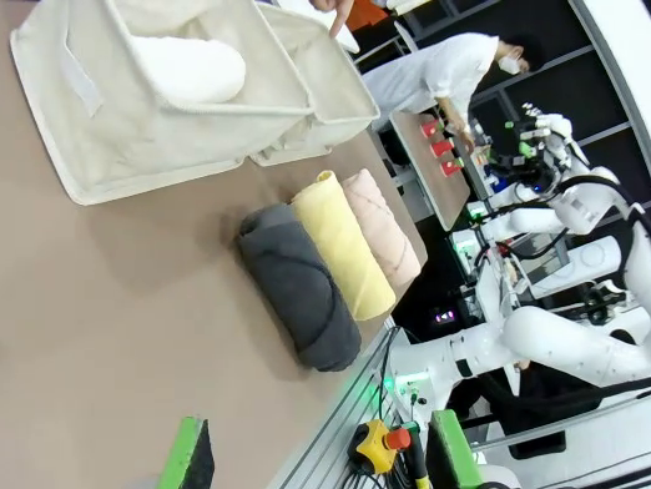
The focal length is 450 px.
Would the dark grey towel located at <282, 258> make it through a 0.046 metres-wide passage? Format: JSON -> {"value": false}
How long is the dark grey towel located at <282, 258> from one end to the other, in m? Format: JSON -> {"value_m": 0.20}
